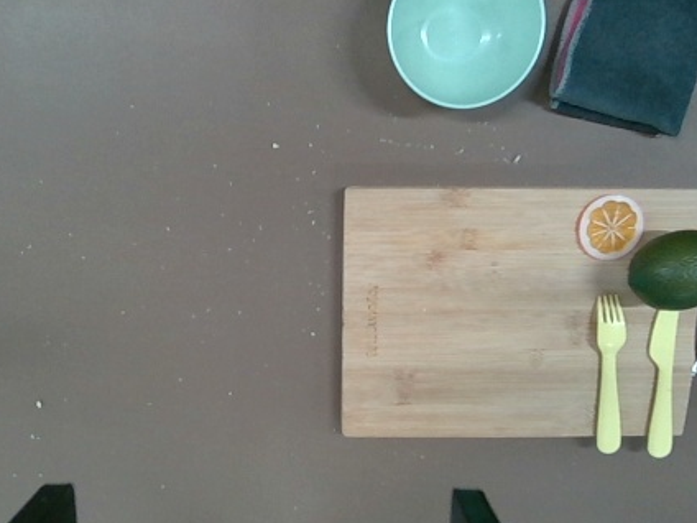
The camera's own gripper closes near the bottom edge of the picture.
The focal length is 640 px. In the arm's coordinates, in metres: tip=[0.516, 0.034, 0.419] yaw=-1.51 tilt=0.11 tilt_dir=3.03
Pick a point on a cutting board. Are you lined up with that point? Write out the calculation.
Cutting board: at (474, 286)
Where the gripper would land: (303, 234)
Gap right in the image ≈ 0.151 m
Gap up in the image ≈ -0.047 m
Image right, in the arm's axes = (cos(yaw), sin(yaw)) = (cos(-1.51), sin(-1.51)) = (0.061, -0.998)
Image up, in the arm's axes = (-sin(yaw), cos(yaw)) = (0.998, 0.061)
Move = gap right · image right + gap up · image up = 0.151 · (0.061, -0.998) + (-0.047) · (0.998, 0.061) = (-0.038, -0.154) m
New position = tip + move = (0.516, 0.034) + (-0.038, -0.154) = (0.478, -0.120) m
Length of the move = √((-0.038)² + (-0.154)²) = 0.159 m
Lined up (within 0.02 m)? 0.159 ≥ 0.02, so no
